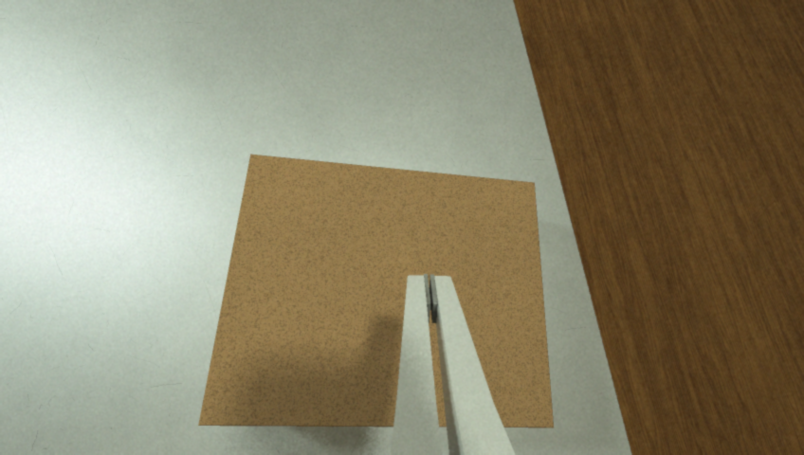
Prompt: What is the Euclidean distance from the gripper fingertips to pixel [493, 317]? A rough figure will do.
Response: 11 cm

Prompt: distance from fingertips to the box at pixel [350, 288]? A rough figure will do.
Response: 9 cm

Prompt: How much should the end effector move right or left, up or down, and forward or back to get to pixel [178, 51]? A rough figure will do.
Response: left 23 cm, up 9 cm, forward 24 cm

Prompt: My fingers vs pixel [318, 107]: how far apart, left to right? A rough figure will do.
Response: left 9 cm

Prompt: How far ahead, along the approach direction, is pixel [318, 107] from the gripper fingers? A rough figure will do.
Response: 22 cm

Prompt: wrist camera vertical offset from the tool axis to pixel [318, 107]
A rough figure will do.
Response: up 4 cm

